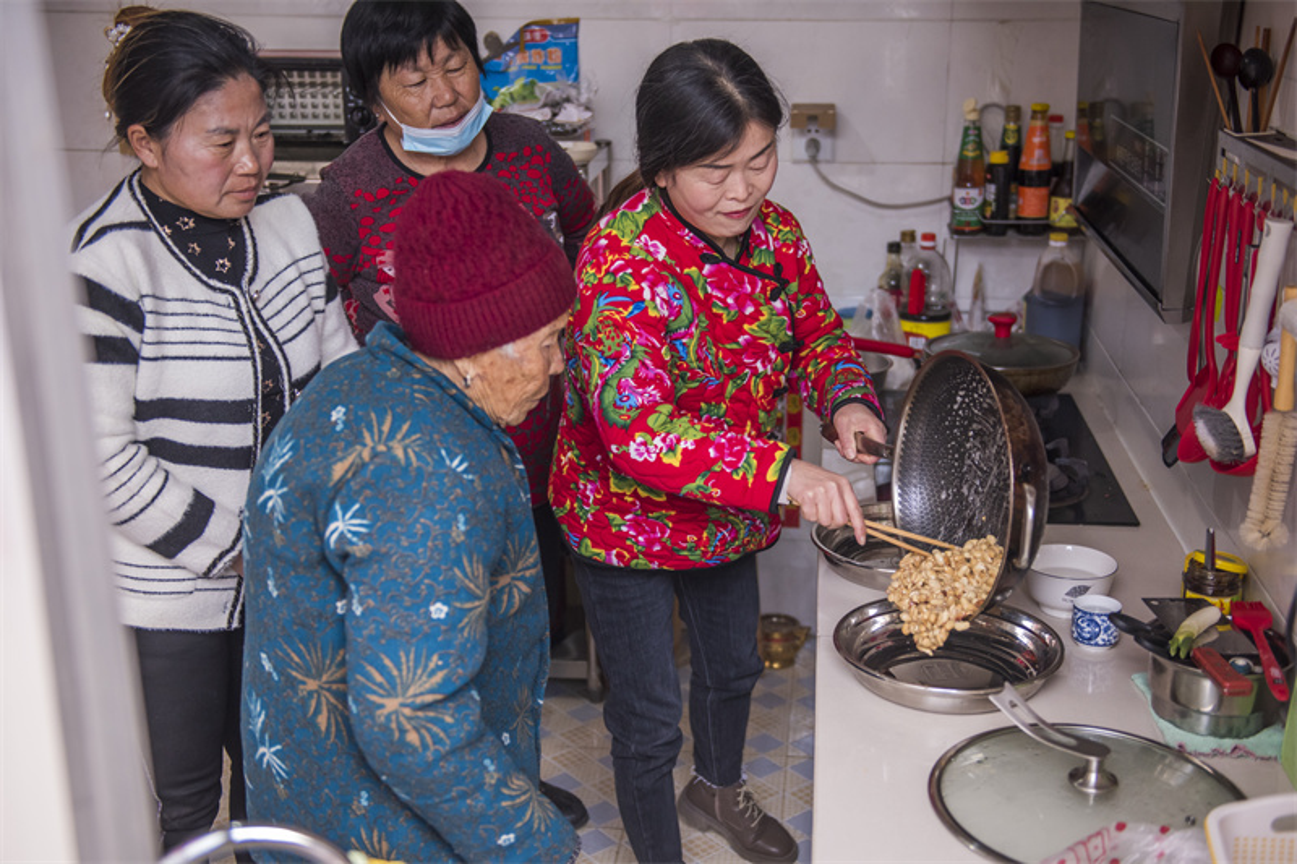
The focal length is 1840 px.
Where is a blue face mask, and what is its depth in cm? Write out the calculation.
Location: (445, 133)
Opposite edges: (401, 143), (490, 115)
Size in pixels = √((490 − 401)² + (143 − 115)²) = 93 px
Real size ≈ 13.1 cm
Distance = focal length × real size ÷ size in pixels = 1840 × 13.1 ÷ 93 = 259.2 cm
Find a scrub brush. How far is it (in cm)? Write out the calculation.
Location: (1252, 339)
Opposite edges: (1219, 462), (1281, 219)
Size in pixels = √((1281 − 1219)² + (462 − 219)²) = 251 px
Real size ≈ 29.9 cm
Distance = focal length × real size ÷ size in pixels = 1840 × 29.9 ÷ 251 = 219.2 cm
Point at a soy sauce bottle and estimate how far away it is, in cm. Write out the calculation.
Location: (1035, 174)
Opposite edges: (1031, 235), (1040, 102)
Size in pixels = √((1040 − 1031)² + (235 − 102)²) = 133 px
Real size ≈ 24.2 cm
Distance = focal length × real size ÷ size in pixels = 1840 × 24.2 ÷ 133 = 334.8 cm
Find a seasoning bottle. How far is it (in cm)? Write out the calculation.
Location: (968, 177)
Opposite edges: (965, 234), (973, 99)
Size in pixels = √((973 − 965)² + (234 − 99)²) = 135 px
Real size ≈ 24.8 cm
Distance = focal length × real size ÷ size in pixels = 1840 × 24.8 ÷ 135 = 338.0 cm
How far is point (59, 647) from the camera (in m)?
1.46
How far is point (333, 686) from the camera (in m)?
1.85
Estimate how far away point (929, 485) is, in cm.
231.0
